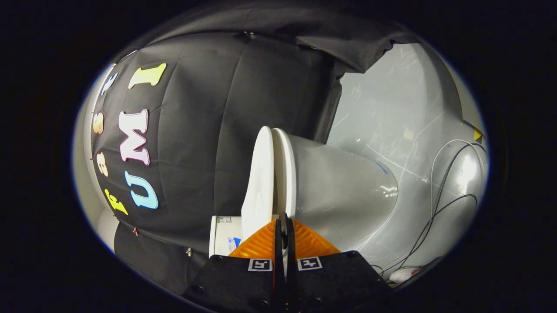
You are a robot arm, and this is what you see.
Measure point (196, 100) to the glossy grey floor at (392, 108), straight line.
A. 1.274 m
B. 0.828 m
B.
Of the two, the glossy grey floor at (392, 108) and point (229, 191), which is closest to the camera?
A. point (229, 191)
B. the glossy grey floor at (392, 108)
B.
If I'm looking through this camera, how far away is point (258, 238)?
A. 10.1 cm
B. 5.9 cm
A.
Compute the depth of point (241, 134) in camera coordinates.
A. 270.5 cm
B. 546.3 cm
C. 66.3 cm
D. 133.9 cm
C.
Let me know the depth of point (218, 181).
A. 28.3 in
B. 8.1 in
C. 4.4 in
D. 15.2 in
A.
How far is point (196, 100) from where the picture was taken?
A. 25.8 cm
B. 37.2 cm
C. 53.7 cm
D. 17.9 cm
C.
